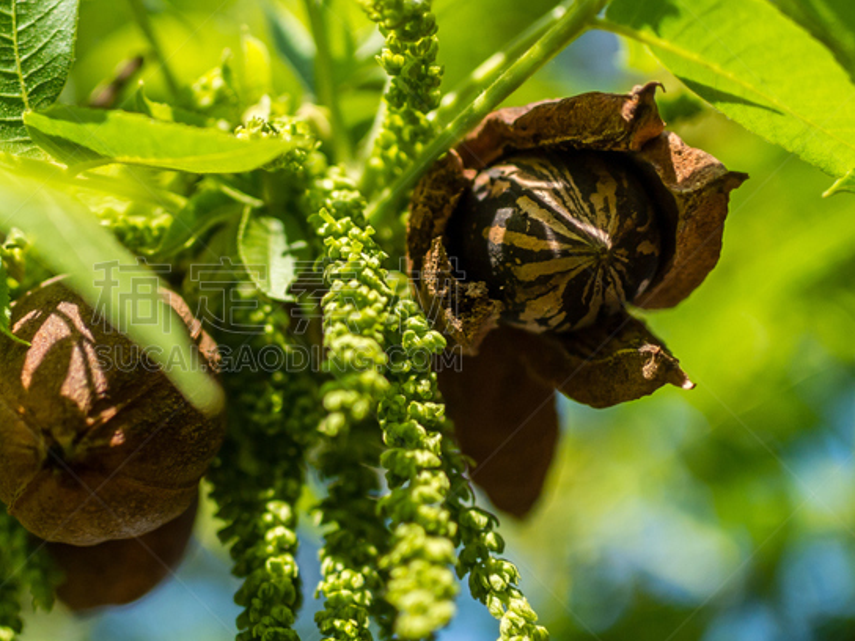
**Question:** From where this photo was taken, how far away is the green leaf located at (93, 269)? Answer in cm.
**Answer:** about 10.4 cm

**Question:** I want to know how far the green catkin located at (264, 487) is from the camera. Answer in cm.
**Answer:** about 14.4 cm

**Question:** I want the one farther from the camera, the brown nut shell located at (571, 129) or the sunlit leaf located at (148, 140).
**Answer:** the brown nut shell

